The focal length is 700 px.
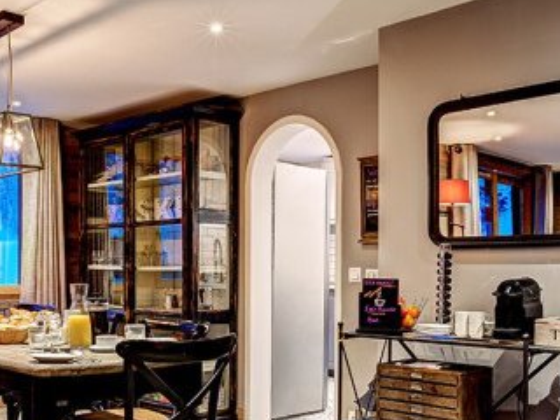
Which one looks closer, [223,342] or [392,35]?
[223,342]

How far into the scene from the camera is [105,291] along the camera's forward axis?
597 cm

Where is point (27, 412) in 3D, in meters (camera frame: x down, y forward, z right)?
(0.75, 2.47, -0.94)

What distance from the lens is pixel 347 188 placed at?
479cm

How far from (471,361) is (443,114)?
1.25m

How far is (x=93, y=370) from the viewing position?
2479mm

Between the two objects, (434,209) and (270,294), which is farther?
(270,294)

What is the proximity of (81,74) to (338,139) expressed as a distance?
5.94 ft

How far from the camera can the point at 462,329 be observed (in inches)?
125

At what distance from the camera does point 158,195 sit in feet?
18.5

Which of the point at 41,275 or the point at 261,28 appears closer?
the point at 261,28

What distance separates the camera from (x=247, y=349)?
529 cm

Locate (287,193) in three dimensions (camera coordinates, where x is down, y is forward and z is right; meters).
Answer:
(-0.13, 5.90, 0.05)

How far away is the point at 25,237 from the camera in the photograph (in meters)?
6.00

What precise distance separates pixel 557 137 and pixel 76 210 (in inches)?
171

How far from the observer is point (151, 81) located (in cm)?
499

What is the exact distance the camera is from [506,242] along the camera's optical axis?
3.44 meters

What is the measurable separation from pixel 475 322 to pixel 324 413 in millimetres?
3071

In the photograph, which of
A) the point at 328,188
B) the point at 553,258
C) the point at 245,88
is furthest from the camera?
the point at 328,188

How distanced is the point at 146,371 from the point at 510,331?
1571 millimetres

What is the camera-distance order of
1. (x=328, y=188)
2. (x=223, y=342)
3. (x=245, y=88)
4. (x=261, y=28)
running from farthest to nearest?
(x=328, y=188)
(x=245, y=88)
(x=261, y=28)
(x=223, y=342)

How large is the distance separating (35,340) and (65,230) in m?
3.43

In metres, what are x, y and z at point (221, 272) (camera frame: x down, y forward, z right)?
(0.48, 5.32, -0.46)
